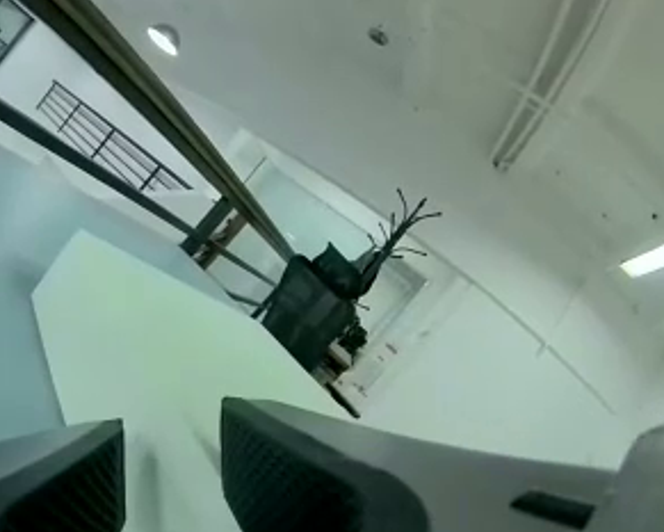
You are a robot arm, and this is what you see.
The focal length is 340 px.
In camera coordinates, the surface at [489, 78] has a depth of 11.4 ft.
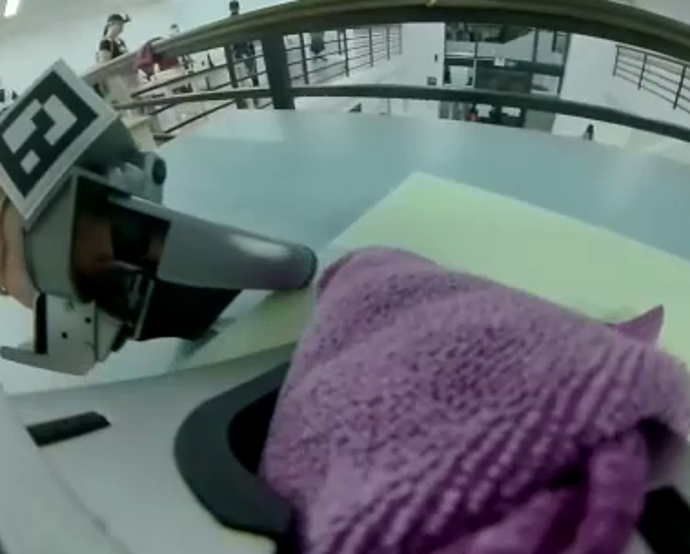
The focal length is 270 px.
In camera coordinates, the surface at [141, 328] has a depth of 0.5 ft.
